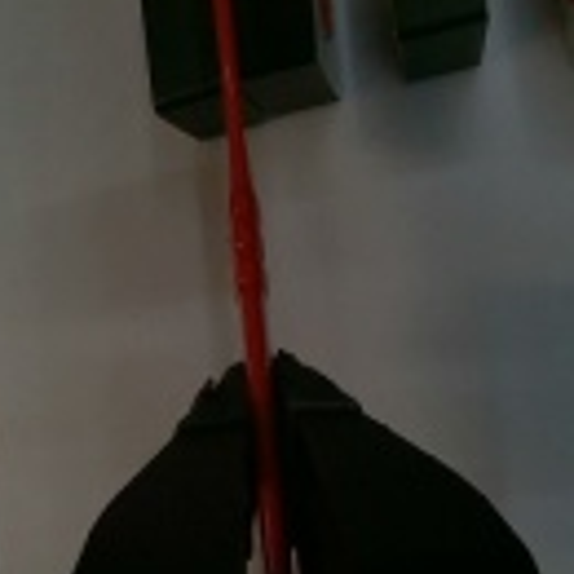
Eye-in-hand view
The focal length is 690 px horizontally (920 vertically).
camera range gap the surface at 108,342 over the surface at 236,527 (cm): 14.1
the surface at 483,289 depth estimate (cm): 19.5
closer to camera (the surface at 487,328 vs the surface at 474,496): surface at 474,496
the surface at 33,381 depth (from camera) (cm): 23.0
